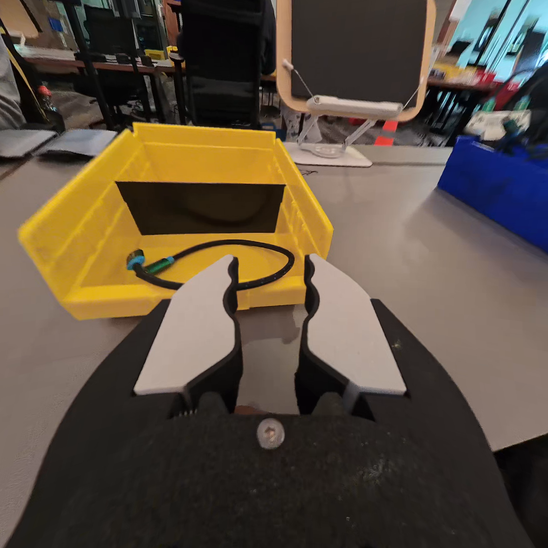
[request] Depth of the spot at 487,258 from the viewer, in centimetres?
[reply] about 34.8cm
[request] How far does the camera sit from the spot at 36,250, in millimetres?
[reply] about 150mm
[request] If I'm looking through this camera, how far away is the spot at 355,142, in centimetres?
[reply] about 311.5cm
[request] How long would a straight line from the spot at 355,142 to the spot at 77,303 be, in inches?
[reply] about 144.5in
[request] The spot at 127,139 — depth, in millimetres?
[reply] about 300mm
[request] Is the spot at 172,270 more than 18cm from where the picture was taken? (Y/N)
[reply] Y
